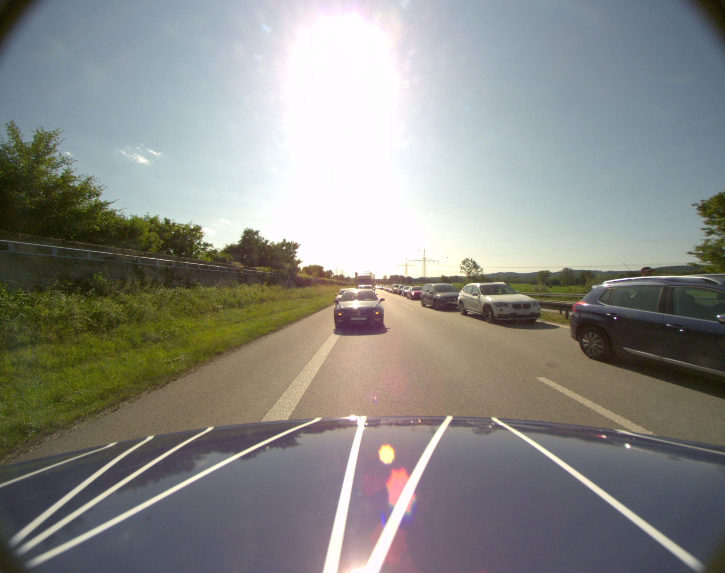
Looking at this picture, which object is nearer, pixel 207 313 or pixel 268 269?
pixel 207 313

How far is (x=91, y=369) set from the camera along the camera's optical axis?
5.59 m

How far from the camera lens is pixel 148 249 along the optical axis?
1133 centimetres

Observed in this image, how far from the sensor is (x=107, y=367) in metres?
5.62

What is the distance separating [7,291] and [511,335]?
13.5 metres

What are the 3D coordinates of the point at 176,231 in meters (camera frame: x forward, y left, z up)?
(13.54, 9.94, 3.05)

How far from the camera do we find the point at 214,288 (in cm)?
1452

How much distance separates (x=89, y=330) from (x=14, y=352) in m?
1.44

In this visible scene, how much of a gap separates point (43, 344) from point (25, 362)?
73cm

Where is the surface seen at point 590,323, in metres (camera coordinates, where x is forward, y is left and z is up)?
(4.87, -4.34, -0.65)

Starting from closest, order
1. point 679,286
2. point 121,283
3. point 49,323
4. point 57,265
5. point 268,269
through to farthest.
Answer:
point 679,286 → point 49,323 → point 57,265 → point 121,283 → point 268,269

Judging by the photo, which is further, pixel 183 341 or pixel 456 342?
pixel 183 341

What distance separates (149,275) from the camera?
10.2 metres

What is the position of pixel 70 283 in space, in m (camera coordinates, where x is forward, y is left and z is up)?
(7.44, 8.59, 0.19)

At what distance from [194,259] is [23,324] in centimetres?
922

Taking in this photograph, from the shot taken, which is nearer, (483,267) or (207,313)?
(207,313)

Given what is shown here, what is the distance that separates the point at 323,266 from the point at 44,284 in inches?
1907

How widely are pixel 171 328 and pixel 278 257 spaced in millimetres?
18179

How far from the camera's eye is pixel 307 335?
352 inches

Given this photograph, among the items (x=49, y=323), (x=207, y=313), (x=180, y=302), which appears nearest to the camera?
(x=49, y=323)

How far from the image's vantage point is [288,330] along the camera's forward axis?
1045 centimetres

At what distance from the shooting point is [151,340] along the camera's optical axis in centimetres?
740

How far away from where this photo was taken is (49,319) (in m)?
5.98
